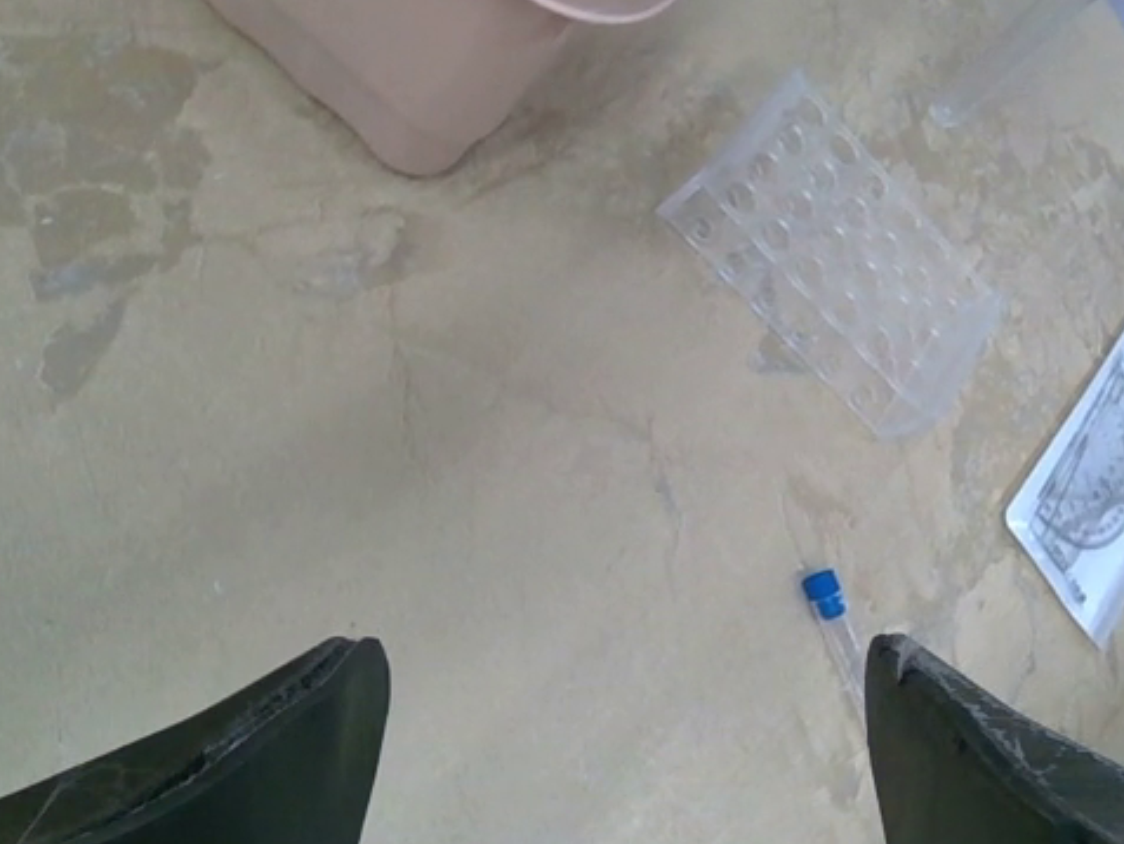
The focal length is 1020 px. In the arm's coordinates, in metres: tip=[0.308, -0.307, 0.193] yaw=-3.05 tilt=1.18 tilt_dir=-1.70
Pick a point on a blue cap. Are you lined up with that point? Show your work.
Blue cap: at (823, 585)
Where the gripper would land, going straight down: (361, 727)
Offset right in the image ≈ 0.164 m
Offset up in the image ≈ 0.057 m
Image right, in the arm's axes = (cos(yaw), sin(yaw)) = (cos(-3.05), sin(-3.05)) = (-0.996, -0.091)
Image up, in the arm's axes = (-sin(yaw), cos(yaw)) = (0.091, -0.996)
Move = offset right × image right + offset up × image up = 0.164 × (-0.996, -0.091) + 0.057 × (0.091, -0.996) = (-0.158, -0.072) m
Target = tip + move = (0.308, -0.307) + (-0.158, -0.072) = (0.150, -0.379) m
Length of the move = √((-0.158)² + (-0.072)²) = 0.174 m
Lined up (within 0.02 m)? 0.174 ≥ 0.02, so no
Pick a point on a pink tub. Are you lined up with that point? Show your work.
Pink tub: at (413, 8)
Where the gripper would land, going straight down: (361, 727)
Offset right in the image ≈ -0.025 m, after correcting for the viewing angle (in raw pixels, the point is right of the landing spot)
Offset up in the image ≈ 0.165 m
Image right, in the arm's axes = (cos(yaw), sin(yaw)) = (cos(-3.05), sin(-3.05)) = (-0.996, -0.091)
Image up, in the arm's axes = (-sin(yaw), cos(yaw)) = (0.091, -0.996)
Move = offset right × image right + offset up × image up = -0.025 × (-0.996, -0.091) + 0.165 × (0.091, -0.996) = (0.040, -0.162) m
Target = tip + move = (0.308, -0.307) + (0.040, -0.162) = (0.348, -0.469) m
Length of the move = √(0.040² + (-0.162)²) = 0.167 m
Lined up (within 0.02 m)? 0.167 ≥ 0.02, so no
